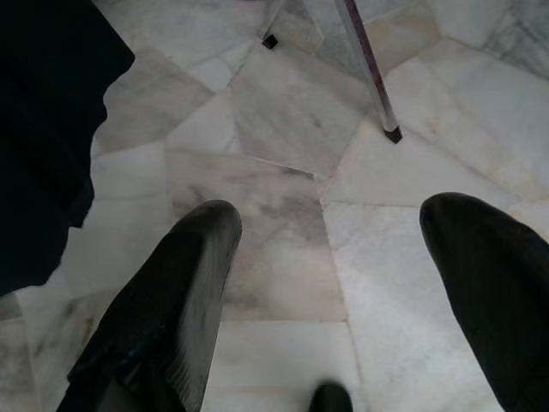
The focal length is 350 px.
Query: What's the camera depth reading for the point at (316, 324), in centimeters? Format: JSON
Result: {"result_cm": 63.4}
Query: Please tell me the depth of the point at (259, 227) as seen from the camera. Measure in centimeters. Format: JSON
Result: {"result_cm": 69.5}
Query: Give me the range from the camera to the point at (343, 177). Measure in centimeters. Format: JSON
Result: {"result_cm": 70.1}
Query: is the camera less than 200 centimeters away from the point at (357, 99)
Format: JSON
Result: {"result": true}
